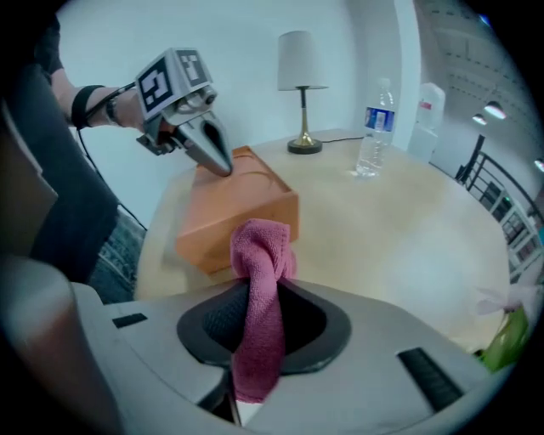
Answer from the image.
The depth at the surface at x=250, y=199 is 147 millimeters.
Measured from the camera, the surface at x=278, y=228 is 111 millimeters away.
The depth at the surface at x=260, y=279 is 94 millimeters.
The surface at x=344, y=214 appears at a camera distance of 205 millimeters.
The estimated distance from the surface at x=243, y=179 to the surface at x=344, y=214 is 179 millimeters.
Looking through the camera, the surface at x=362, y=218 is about 192 millimeters away.
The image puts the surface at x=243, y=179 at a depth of 186 millimeters.
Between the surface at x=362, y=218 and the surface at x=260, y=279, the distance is 199 millimeters.
